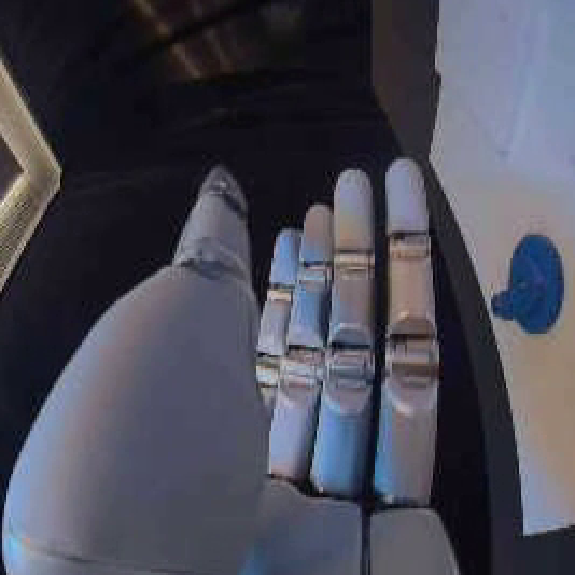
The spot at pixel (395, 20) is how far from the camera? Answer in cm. approx. 44 centimeters
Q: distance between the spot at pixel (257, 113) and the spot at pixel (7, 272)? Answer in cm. approx. 133 centimeters
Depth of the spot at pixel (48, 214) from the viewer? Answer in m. approx. 1.12 meters
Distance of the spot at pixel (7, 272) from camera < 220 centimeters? yes
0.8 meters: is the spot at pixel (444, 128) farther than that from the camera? no
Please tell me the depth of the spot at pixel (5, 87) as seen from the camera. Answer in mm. approx. 860 millimeters
